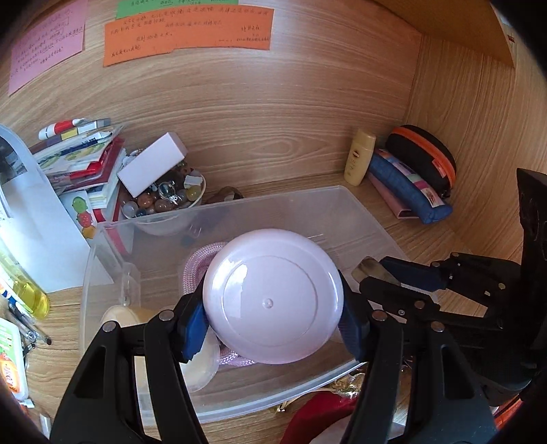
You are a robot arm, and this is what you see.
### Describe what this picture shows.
A black gripper holds a round, pale lilac object over a clear plastic bin on a cluttered wooden surface, with pens, papers, pouches and other small items around it.

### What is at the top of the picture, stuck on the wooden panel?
Colored paper notes with handwriting on them are stuck there.

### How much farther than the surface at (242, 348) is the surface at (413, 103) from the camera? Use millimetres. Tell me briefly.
The difference in camera distance, the surface at (413, 103) minus the surface at (242, 348), is 235 mm.

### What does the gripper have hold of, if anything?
A round, pale lilac object

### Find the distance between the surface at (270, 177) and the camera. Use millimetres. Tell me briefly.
Relative to the camera, the surface at (270, 177) sits at a depth of 341 mm.

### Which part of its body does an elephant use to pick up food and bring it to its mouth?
An elephant uses its trunk.

